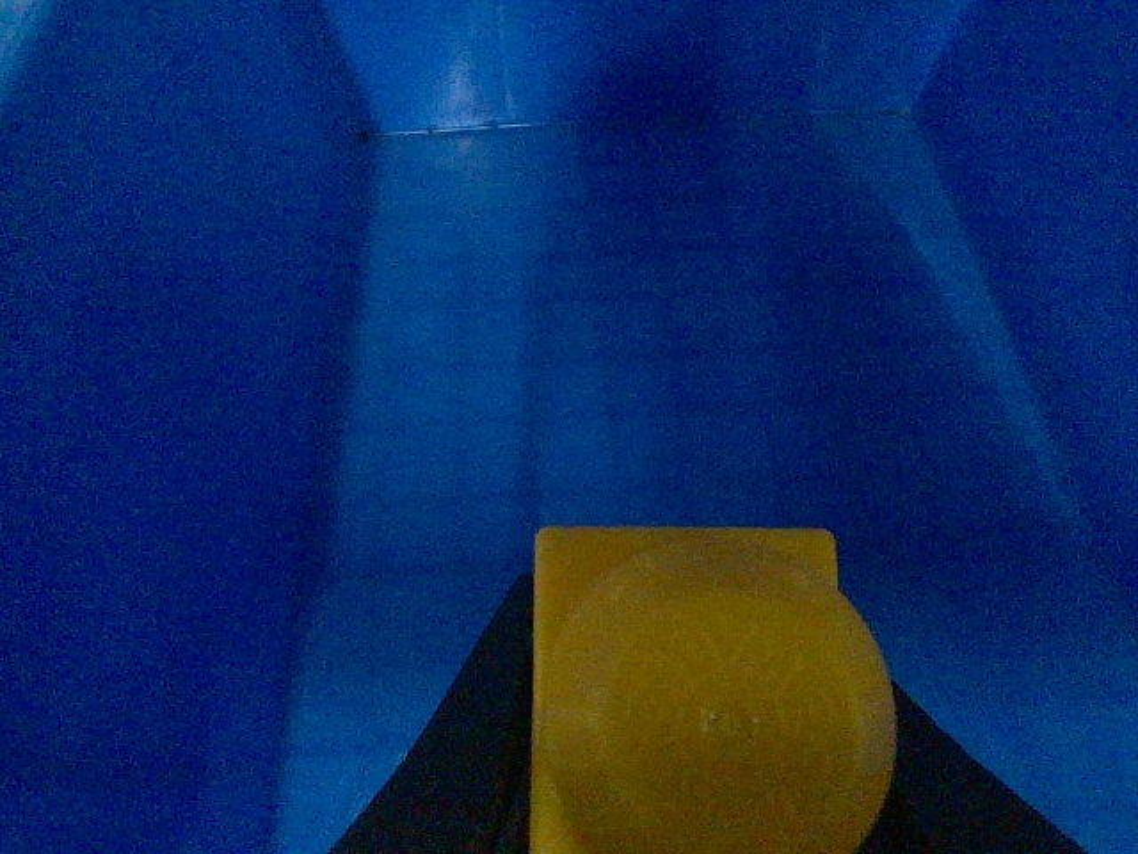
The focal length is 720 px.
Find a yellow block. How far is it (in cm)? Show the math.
Position in the image: (717, 719)
Edge pixels: (536, 691), (889, 691)
Apparent span = 889 − 536 = 353 px
Actual span ≈ 3.2 cm
Distance = focal length × actual span / apparent span = 720 × 3.2 / 353 = 6.5 cm
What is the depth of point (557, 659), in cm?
6.8
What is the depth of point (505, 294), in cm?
33.8
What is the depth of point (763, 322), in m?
0.33
